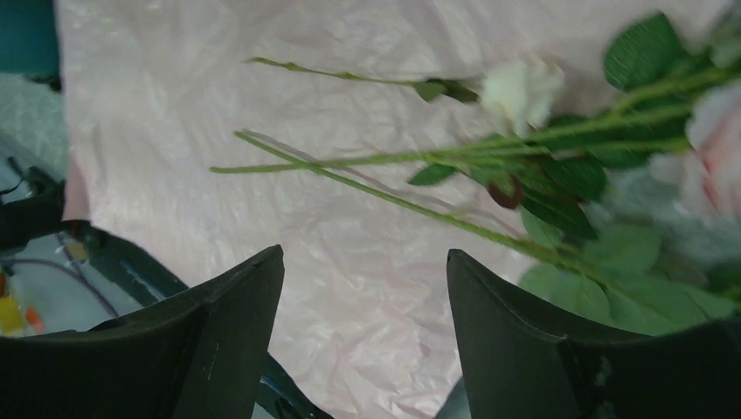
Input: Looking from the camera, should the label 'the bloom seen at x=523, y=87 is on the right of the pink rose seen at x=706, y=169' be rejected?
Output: yes
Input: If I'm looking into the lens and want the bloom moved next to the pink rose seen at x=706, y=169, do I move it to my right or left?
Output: left
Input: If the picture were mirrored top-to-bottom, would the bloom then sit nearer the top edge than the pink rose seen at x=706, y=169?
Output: no
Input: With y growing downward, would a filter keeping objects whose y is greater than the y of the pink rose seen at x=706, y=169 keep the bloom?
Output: no
